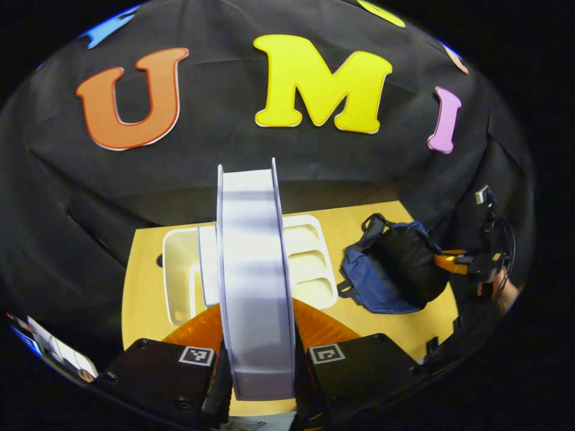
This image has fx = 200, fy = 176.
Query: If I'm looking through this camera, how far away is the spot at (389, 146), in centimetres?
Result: 50.8 cm or so.
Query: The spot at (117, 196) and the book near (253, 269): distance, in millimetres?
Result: That's roughly 586 mm.
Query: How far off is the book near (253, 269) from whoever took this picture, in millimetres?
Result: Roughly 107 mm from the viewpoint.
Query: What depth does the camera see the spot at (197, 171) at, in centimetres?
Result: Looks like 44.3 cm.
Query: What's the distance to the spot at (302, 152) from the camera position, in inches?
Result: Somewhere near 19.0 in.
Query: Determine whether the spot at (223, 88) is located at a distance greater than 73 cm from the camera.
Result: no
